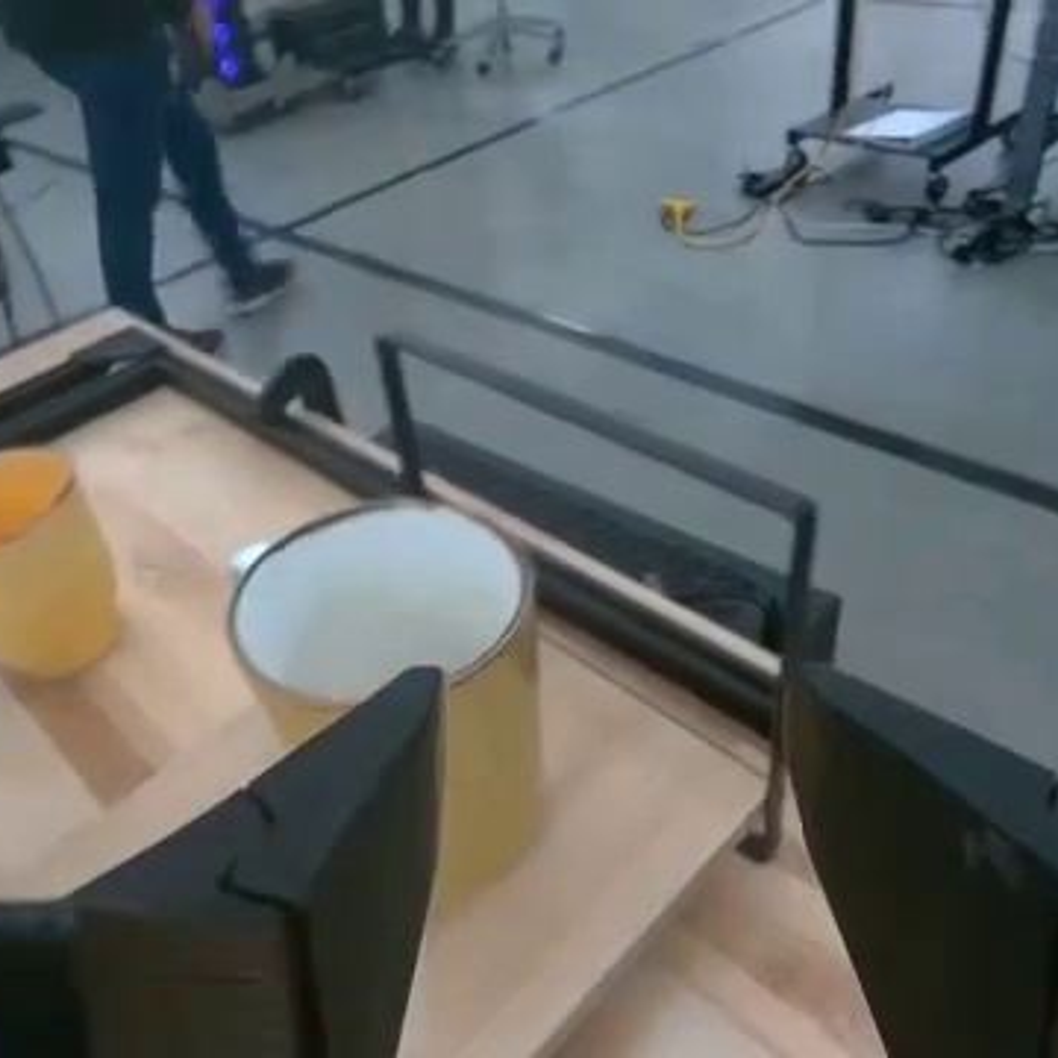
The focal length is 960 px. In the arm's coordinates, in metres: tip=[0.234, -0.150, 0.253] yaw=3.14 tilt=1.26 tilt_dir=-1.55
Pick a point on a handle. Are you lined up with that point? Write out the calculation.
Handle: pixel (680, 456)
Spot straight below the gripper: below the image
Error right in the image ≈ 0.032 m
Error up in the image ≈ 0.177 m
Image right, in the arm's axes = (cos(yaw), sin(yaw)) = (cos(3.14), sin(3.14)) = (-1.000, 0.002)
Image up, in the arm's axes = (-sin(yaw), cos(yaw)) = (-0.002, -1.000)
Move = error right × image right + error up × image up = 0.032 × (-1.000, 0.002) + 0.177 × (-0.002, -1.000) = (-0.032, -0.177) m
Target = tip + move = (0.234, -0.150) + (-0.032, -0.177) = (0.202, -0.327) m
Length of the move = √((-0.032)² + (-0.177)²) = 0.180 m
Lined up (within 0.02 m)? 0.180 ≥ 0.02, so no
